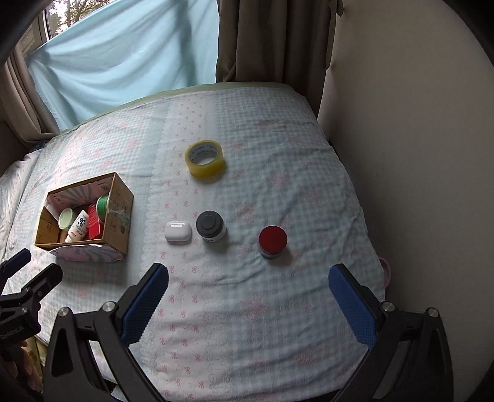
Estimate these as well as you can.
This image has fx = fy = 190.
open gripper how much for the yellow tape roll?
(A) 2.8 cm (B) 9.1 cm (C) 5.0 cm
(B) 9.1 cm
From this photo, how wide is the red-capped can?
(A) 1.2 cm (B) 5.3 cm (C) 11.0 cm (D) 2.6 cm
(B) 5.3 cm
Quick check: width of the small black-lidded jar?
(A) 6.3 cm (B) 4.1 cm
(A) 6.3 cm
